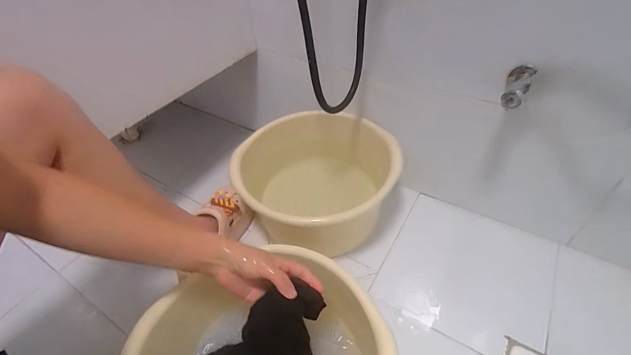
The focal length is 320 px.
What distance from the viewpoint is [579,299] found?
65.2 cm

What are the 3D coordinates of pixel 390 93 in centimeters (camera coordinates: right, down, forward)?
(17.1, -19.3, 74.6)

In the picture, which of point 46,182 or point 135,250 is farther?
point 135,250

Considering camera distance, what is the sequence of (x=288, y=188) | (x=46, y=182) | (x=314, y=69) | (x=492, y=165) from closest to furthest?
(x=46, y=182) → (x=314, y=69) → (x=492, y=165) → (x=288, y=188)

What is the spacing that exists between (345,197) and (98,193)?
0.561m

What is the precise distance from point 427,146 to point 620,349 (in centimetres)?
51.9

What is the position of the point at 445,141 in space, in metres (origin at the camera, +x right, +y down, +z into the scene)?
(0.305, -0.084, 0.763)

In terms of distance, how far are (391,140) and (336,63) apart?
20.10 inches

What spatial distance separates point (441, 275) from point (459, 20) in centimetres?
49.5

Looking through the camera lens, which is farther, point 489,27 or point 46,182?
point 489,27

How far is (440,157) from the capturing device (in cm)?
78.5

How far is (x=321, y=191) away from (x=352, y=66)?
47.7 cm

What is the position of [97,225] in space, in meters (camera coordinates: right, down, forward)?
(-0.242, 0.053, 0.360)

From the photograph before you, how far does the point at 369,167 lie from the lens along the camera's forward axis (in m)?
0.800

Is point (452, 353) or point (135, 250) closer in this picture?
point (135, 250)

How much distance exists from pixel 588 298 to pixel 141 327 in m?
0.806

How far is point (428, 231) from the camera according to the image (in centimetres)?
76.1

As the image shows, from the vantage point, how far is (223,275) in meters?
0.419

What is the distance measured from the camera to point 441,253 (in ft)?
2.334

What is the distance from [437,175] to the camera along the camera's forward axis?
0.806 metres

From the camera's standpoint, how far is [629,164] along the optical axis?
547 mm

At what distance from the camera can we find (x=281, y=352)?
0.481 metres

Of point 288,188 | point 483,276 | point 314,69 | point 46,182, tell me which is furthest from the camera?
point 288,188
